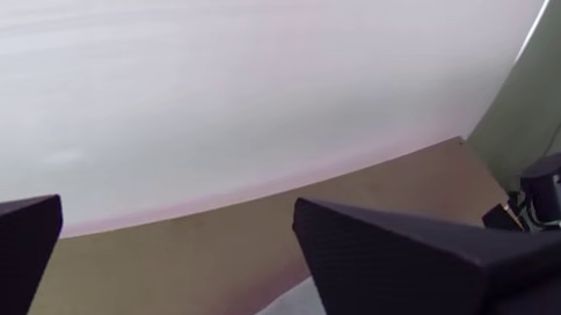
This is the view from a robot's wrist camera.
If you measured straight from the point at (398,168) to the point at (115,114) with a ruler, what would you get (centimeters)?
49.8 centimeters

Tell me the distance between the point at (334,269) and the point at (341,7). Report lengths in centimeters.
37.4 centimeters

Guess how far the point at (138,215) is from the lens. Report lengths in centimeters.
47.8 centimeters

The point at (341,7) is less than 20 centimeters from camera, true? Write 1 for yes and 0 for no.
0

